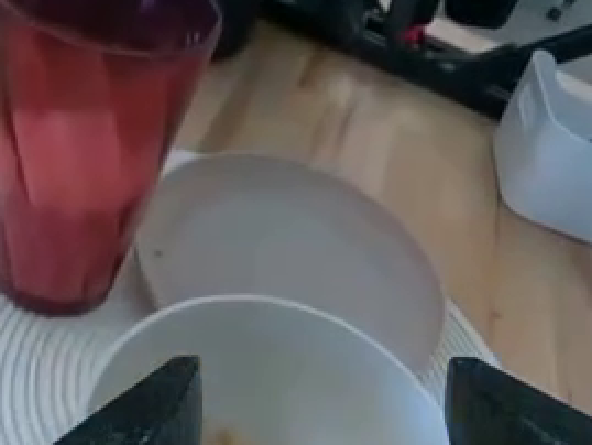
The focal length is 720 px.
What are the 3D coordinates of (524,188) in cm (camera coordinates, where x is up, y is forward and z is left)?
(2.5, 55.1, -17.2)

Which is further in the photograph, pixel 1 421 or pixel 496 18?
pixel 496 18

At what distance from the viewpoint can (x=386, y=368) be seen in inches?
11.63

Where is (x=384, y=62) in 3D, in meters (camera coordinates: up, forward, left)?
(0.147, 0.673, -0.080)

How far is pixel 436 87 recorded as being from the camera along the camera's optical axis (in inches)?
26.73

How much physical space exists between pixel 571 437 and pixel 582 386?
404mm

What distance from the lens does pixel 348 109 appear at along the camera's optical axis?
1.974ft

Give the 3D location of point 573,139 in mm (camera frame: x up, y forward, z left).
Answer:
(57, 513, -194)

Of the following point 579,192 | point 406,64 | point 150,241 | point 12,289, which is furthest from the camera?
point 406,64

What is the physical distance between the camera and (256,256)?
0.42 m

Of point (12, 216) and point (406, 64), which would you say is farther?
point (406, 64)

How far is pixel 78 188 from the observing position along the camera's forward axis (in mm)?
283

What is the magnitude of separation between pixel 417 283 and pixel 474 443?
1.147 feet

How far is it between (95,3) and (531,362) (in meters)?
0.33

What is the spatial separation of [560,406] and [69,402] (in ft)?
0.88

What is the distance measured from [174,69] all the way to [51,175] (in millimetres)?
67

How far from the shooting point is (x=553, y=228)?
0.57 m

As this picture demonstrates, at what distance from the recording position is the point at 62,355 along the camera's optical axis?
1.077 ft

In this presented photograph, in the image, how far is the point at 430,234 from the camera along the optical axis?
20.13 inches

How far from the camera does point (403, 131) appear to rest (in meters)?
0.61

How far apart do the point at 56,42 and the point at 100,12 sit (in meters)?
0.08

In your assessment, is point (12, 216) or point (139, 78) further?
point (12, 216)

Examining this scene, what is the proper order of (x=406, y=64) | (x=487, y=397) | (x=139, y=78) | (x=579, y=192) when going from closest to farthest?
(x=487, y=397), (x=139, y=78), (x=579, y=192), (x=406, y=64)
